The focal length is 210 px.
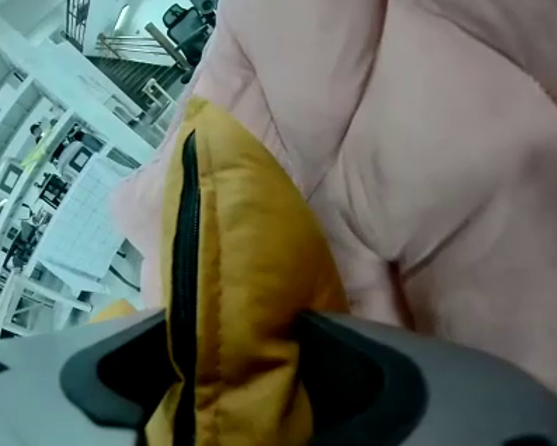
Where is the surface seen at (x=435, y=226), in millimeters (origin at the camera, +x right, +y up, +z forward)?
(84, -3, 103)

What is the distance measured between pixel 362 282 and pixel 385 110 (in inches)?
5.30

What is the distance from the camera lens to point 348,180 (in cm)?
17.3

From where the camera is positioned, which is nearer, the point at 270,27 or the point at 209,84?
the point at 270,27

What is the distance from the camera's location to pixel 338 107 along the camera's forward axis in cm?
16.1

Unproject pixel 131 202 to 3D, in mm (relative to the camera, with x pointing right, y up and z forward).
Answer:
(-251, 32, 307)

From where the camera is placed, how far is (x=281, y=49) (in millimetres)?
142

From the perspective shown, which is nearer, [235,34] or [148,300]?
[235,34]

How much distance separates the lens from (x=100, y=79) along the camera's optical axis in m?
2.436

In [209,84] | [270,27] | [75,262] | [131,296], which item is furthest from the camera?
[131,296]

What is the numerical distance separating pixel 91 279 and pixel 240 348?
1290 millimetres

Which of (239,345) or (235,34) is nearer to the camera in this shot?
(239,345)

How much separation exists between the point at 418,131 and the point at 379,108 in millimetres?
39

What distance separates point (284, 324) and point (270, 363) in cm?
1.8

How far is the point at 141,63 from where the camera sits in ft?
10.653

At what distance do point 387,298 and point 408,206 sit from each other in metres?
0.083

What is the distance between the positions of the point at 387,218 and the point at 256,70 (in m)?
0.181

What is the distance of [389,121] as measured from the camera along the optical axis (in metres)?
0.119

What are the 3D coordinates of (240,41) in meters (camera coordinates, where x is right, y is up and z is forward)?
(-0.030, 0.171, 0.157)

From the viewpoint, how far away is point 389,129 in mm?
120

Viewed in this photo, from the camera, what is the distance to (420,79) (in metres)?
0.088

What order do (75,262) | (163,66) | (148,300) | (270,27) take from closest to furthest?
(270,27) < (148,300) < (75,262) < (163,66)

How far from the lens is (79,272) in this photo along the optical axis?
2.642 ft
